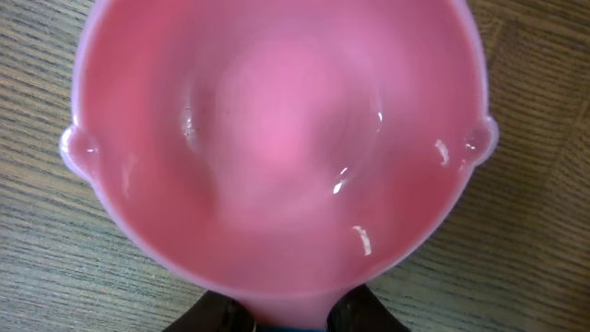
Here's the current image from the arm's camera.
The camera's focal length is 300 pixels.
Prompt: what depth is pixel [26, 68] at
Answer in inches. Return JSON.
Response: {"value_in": 3.5}

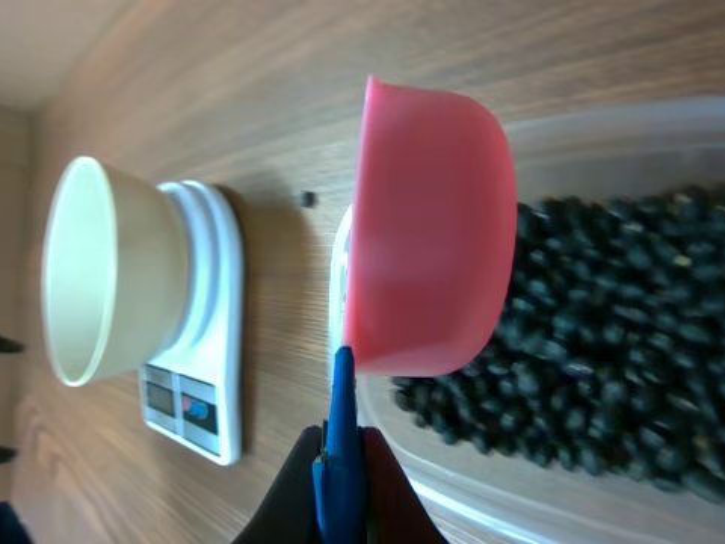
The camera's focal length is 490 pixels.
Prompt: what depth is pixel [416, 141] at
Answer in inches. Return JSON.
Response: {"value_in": 4.2}

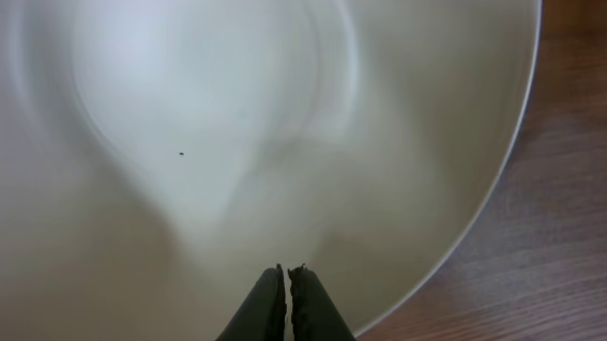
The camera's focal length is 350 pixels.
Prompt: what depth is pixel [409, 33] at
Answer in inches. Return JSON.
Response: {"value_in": 5.1}

